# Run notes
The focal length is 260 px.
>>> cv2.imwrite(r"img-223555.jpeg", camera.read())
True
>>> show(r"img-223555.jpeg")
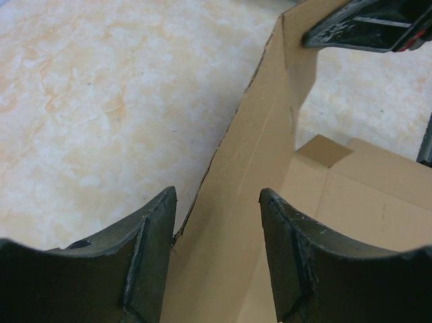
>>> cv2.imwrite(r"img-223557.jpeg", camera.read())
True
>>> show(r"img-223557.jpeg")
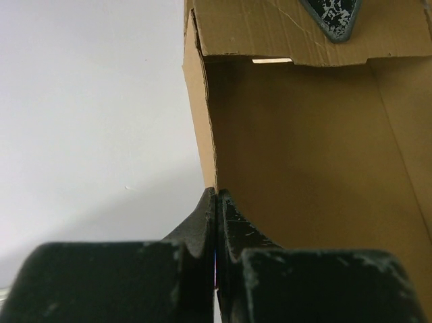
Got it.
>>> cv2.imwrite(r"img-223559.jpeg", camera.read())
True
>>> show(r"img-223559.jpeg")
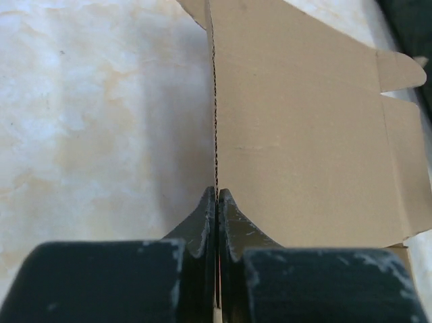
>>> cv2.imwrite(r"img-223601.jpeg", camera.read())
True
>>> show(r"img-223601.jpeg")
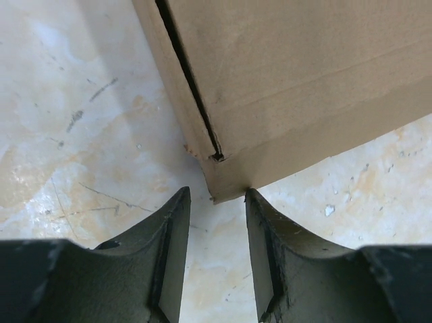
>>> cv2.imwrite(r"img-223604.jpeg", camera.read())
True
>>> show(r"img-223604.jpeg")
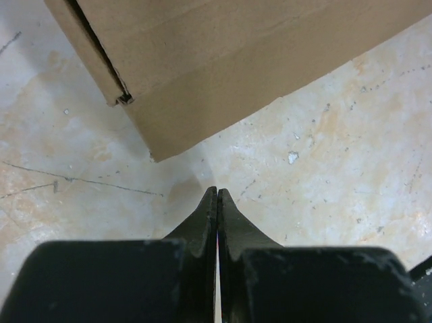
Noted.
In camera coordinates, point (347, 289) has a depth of 3.0 cm.
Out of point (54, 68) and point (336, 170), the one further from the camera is point (336, 170).
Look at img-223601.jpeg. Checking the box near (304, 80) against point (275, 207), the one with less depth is the box near (304, 80).
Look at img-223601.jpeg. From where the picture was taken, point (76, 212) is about 14.9 cm away.
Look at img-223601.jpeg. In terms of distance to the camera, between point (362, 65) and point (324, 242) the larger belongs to point (362, 65).
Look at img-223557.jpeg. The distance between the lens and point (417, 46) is 18.6 cm.
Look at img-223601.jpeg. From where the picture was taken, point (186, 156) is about 16.1 cm away.
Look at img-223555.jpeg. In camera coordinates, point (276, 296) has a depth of 11.3 cm.
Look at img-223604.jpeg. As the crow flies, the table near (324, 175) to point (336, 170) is 1.2 cm.
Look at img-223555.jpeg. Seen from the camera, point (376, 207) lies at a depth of 38.5 cm.
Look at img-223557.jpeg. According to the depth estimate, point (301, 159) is 20.9 cm from the camera.
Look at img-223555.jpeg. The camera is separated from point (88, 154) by 36.1 cm.
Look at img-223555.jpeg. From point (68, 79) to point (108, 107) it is 7.7 cm.
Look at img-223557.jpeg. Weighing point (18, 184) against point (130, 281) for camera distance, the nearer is point (130, 281).
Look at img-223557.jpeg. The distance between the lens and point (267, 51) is 16.2 cm.
